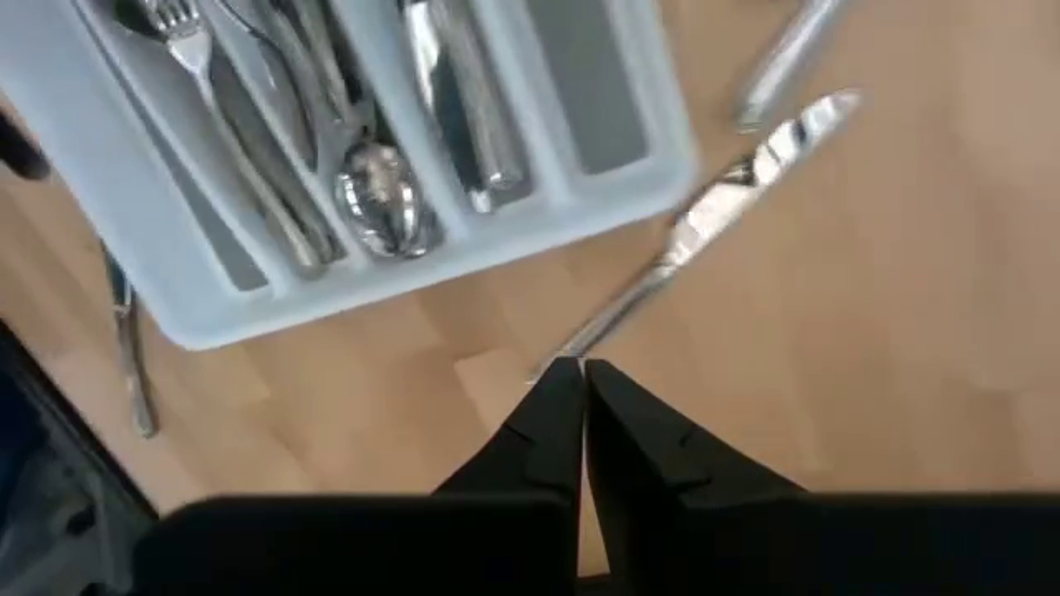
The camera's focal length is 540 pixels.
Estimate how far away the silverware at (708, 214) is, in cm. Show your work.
True size ≈ 19.6 cm
Opposite edges: (553, 355), (843, 92)
Size in the image = √((843 − 553)² + (355 − 92)²) = 391 px
Distance from the camera = focal length × true size / size in the image = 540 × 19.6 / 391 = 27.1 cm
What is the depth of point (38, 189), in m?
0.352
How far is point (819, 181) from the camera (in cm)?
25.6
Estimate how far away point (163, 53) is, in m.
0.266
